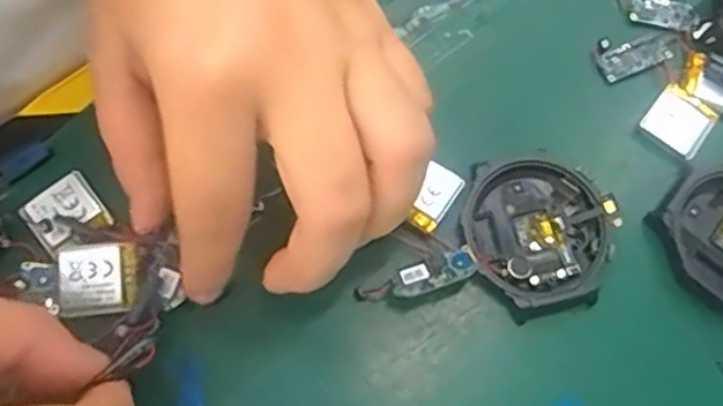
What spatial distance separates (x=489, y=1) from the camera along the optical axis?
266mm

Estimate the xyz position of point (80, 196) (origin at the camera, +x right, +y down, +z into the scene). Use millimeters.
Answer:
(-91, -3, 239)

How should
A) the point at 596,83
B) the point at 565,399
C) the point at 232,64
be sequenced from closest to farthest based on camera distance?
the point at 232,64 < the point at 565,399 < the point at 596,83

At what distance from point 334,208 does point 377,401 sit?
77 millimetres

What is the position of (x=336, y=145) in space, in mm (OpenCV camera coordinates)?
(-6, -15, 180)

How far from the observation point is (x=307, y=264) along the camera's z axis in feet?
0.638

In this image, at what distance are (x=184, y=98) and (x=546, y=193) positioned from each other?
127mm

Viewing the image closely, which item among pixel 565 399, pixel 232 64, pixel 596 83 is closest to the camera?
pixel 232 64

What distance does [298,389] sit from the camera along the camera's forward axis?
227 millimetres

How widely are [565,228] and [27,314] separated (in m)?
0.162

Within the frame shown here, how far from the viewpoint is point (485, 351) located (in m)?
0.228

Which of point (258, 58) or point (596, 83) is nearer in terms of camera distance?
point (258, 58)

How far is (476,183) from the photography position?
0.236m

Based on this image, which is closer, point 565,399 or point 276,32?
point 276,32

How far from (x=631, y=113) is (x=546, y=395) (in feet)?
0.343

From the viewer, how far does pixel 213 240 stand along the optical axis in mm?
195

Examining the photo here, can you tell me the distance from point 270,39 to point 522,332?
0.124m

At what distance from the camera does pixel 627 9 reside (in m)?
0.264

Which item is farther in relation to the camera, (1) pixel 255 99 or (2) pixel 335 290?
(2) pixel 335 290

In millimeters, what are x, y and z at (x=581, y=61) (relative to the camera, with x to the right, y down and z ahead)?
(84, -54, 258)

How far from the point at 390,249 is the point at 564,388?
0.228ft

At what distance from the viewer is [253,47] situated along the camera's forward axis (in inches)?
6.92

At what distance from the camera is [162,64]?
177 millimetres
